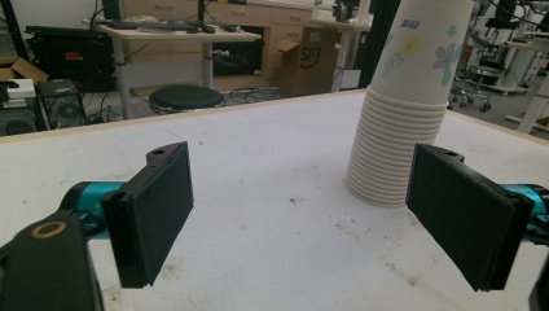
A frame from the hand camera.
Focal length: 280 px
pixel (491, 36) camera range	3.93 m
pixel (74, 47) observed depth	2.04 m
pixel (8, 123) depth (from camera)	1.13 m
pixel (271, 185) camera distance	0.29 m
pixel (242, 84) depth (from camera)	2.87 m
additional distance pixel (67, 16) beyond pixel (172, 117)	1.70 m
